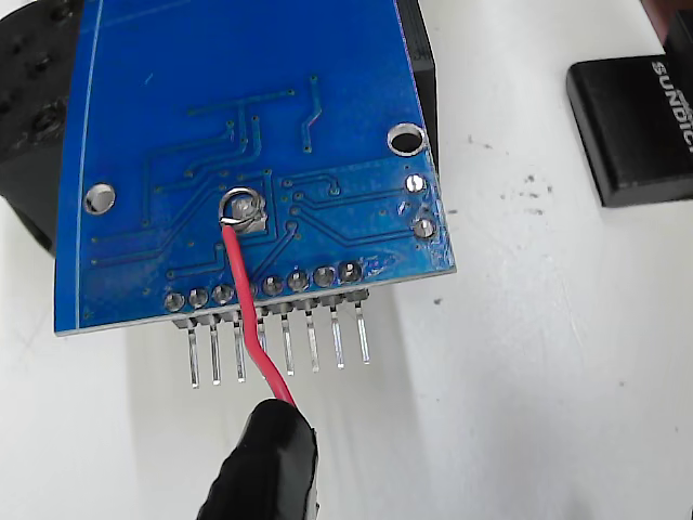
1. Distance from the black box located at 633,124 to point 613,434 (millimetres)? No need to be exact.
~101 millimeters.
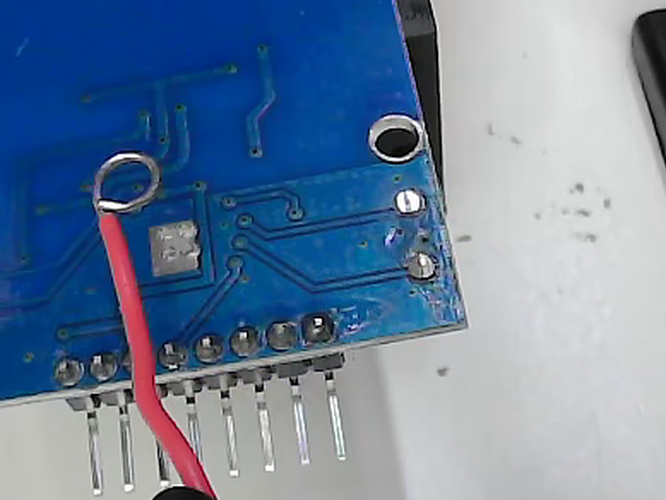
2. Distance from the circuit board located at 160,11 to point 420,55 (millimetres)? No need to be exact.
~45 millimeters.
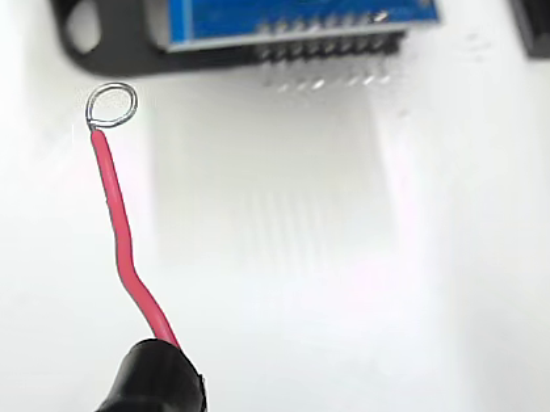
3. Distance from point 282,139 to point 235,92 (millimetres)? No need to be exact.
~30 millimeters.
